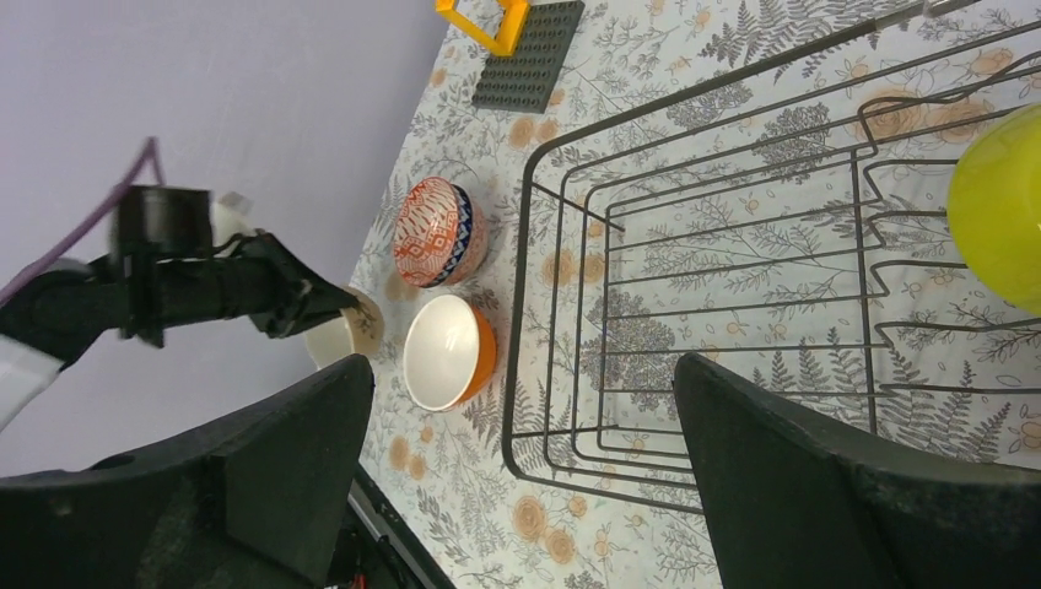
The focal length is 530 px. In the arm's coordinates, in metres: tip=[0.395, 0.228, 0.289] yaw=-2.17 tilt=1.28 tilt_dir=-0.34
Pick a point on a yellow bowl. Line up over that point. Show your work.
Yellow bowl: at (996, 183)
Where the gripper would land: (811, 423)
Gap right in the picture ≈ 0.117 m
Gap up in the picture ≈ 0.093 m
Picture right, in the arm's axes = (cos(yaw), sin(yaw)) = (cos(-2.17), sin(-2.17)) = (-0.564, -0.826)
Picture up, in the arm's axes = (-sin(yaw), cos(yaw)) = (0.826, -0.564)
Move = gap right × picture right + gap up × picture up = 0.117 × (-0.564, -0.826) + 0.093 × (0.826, -0.564) = (0.011, -0.149) m
Target = tip + move = (0.395, 0.228) + (0.011, -0.149) = (0.406, 0.079) m
Distance to move = √(0.011² + (-0.149)²) = 0.149 m
Lined up before moving (within 0.02 m)? 0.149 ≥ 0.02, so no
